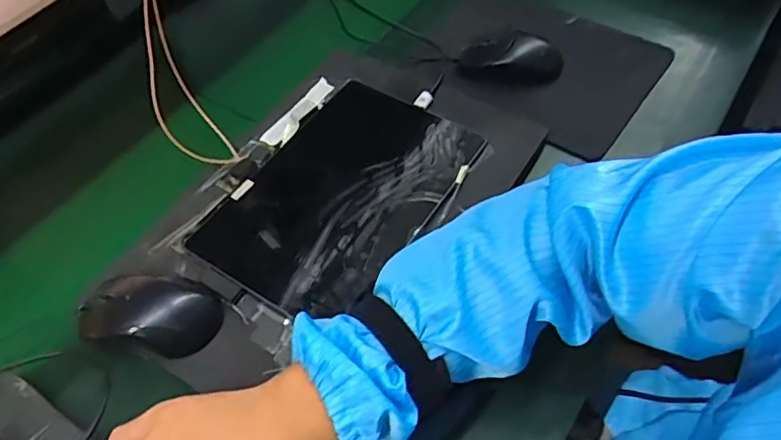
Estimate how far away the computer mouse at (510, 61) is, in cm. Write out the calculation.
Edges: (461, 51), (564, 63)
Actual span ~ 11.9 cm
Span in pixels = sqrt((564 - 461)**2 + (63 - 51)**2) = 104 px
Focal length ~ 600 px
Distance from the camera = focal length * actual span / span in pixels = 600 * 11.9 / 104 = 68.7 cm
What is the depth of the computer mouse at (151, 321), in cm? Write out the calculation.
Edges: (83, 302), (219, 330)
Actual span ~ 11.1 cm
Span in pixels = sqrt((219 - 83)**2 + (330 - 302)**2) = 139 px
Distance from the camera = focal length * actual span / span in pixels = 600 * 11.1 / 139 = 47.9 cm
